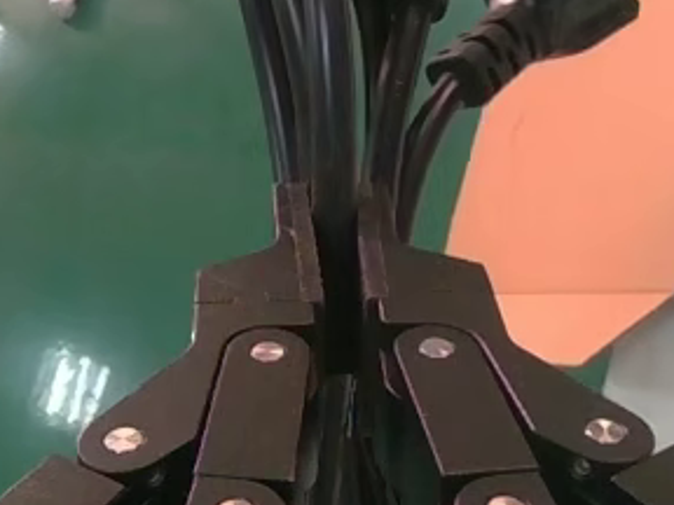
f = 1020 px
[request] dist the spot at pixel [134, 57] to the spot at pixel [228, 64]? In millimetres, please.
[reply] about 242 millimetres
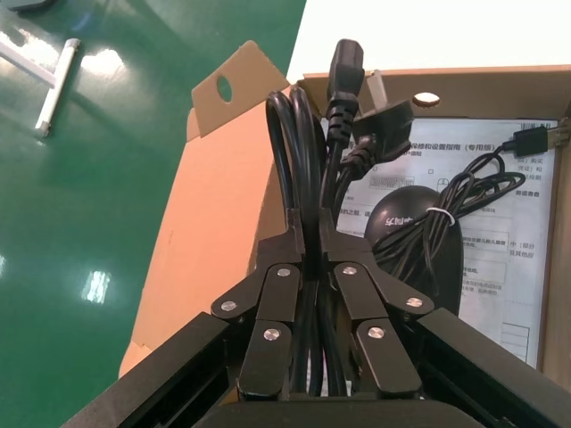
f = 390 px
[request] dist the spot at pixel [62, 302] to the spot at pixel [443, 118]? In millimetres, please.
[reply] about 1556 millimetres
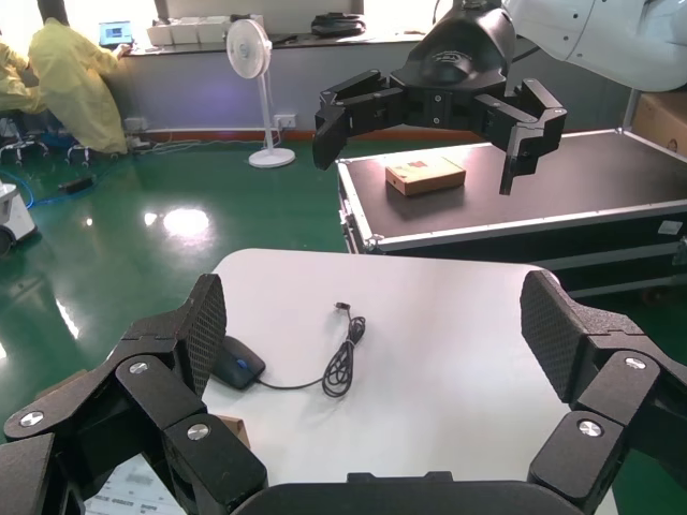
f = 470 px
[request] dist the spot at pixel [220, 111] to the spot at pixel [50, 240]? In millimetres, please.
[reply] about 1734 millimetres
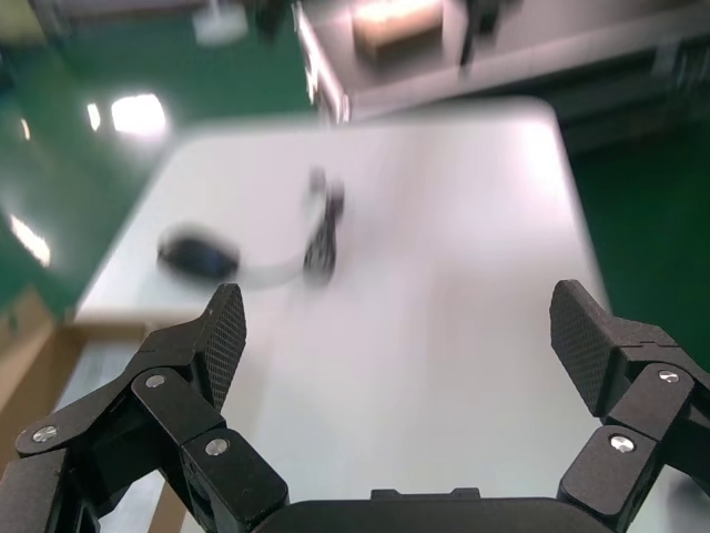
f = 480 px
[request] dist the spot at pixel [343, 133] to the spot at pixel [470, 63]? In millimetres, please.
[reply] about 784 millimetres
